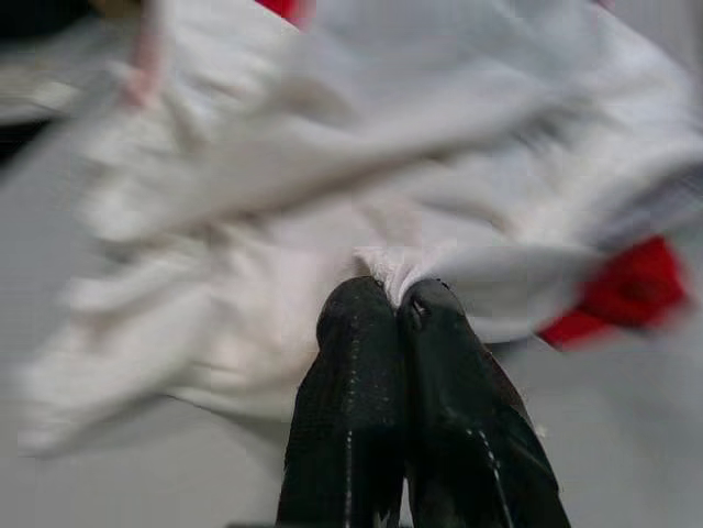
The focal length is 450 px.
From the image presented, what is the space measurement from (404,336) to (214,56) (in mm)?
261

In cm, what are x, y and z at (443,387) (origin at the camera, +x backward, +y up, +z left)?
(-6.1, -1.6, -1.1)

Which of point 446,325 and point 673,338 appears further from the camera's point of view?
point 673,338

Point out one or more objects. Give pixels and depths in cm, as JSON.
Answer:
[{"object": "white garment", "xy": [406, 265], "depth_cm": 9.4}]

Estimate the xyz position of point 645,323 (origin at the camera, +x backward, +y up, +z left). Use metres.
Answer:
(-0.193, -0.022, -0.124)

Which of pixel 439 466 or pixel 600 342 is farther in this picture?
pixel 600 342

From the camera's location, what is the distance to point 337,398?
0.197 ft

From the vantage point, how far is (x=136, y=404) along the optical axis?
0.26 metres

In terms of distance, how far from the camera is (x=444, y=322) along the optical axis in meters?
0.07

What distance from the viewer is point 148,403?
0.835ft

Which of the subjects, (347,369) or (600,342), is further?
(600,342)

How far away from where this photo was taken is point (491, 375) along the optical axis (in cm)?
6.6

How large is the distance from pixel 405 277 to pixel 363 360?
0.03 metres

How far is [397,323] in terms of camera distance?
3.07 inches

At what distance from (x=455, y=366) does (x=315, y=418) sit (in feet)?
0.07

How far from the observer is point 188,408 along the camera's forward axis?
246 mm

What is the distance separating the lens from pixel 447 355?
2.60 inches
